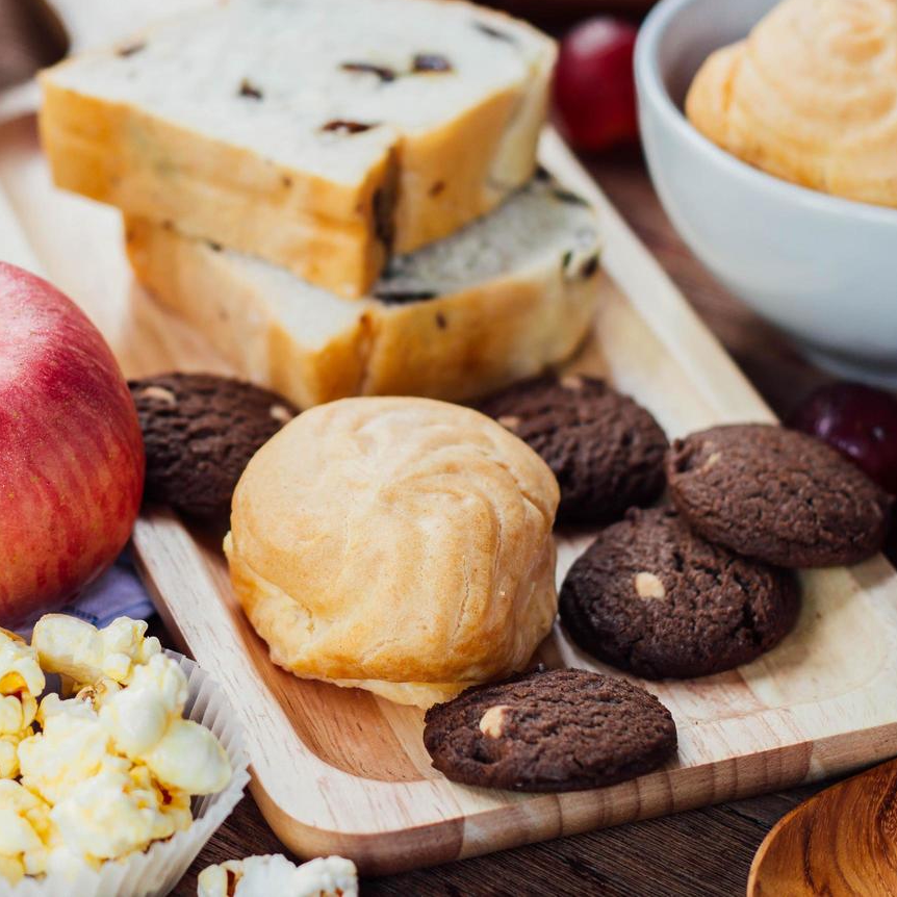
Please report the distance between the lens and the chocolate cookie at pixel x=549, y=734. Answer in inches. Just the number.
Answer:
17.6
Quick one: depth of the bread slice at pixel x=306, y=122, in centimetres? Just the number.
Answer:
55.8
